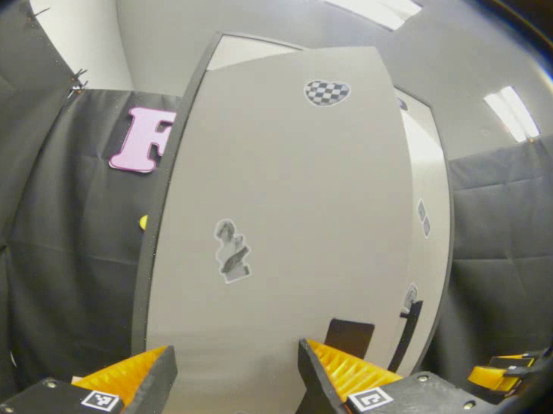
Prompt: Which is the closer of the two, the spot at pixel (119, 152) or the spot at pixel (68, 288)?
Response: spot at pixel (68, 288)

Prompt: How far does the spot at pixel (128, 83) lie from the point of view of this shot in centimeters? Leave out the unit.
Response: 243.7

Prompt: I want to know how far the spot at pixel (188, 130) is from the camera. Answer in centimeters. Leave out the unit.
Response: 34.0

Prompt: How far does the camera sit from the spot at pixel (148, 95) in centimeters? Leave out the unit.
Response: 113.4

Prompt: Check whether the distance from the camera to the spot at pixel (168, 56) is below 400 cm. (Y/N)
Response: Y

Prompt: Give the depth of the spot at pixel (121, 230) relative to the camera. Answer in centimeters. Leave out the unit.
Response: 88.4

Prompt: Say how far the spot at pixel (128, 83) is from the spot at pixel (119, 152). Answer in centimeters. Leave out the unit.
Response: 250.6

